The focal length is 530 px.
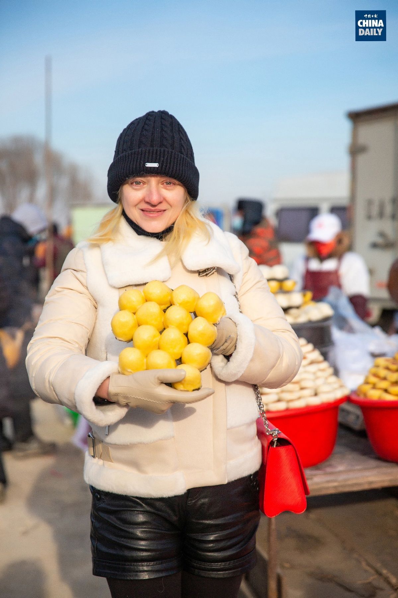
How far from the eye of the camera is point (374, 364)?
309 cm

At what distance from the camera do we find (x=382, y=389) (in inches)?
108

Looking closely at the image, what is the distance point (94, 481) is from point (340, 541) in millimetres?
2238

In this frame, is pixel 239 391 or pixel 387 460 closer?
pixel 239 391

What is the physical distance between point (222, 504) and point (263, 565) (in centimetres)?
132

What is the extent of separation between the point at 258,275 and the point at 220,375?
0.45m

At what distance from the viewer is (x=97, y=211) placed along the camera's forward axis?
14.2 metres

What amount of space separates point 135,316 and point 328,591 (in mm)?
2173

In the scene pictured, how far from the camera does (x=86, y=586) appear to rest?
2.86m

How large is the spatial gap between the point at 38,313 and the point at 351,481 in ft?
14.1

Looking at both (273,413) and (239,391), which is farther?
(273,413)

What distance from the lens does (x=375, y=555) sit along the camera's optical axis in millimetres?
3078

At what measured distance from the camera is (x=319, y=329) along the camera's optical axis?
3.39 meters

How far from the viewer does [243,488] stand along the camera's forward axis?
5.47 feet

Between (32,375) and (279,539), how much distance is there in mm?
2466

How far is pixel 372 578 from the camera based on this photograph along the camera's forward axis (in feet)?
9.33

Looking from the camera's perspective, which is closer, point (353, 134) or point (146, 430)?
point (146, 430)

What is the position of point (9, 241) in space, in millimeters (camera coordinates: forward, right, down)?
(4859, -1743, -534)

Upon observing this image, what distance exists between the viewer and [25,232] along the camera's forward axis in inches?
199

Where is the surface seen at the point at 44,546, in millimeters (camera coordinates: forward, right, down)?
(3250, -951, 1523)

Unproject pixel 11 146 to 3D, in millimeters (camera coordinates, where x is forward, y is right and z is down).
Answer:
(41875, -14914, -12134)

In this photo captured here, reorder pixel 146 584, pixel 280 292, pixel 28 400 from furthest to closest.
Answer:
pixel 28 400, pixel 280 292, pixel 146 584

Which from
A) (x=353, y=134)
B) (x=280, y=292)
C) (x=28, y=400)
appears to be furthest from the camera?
(x=353, y=134)
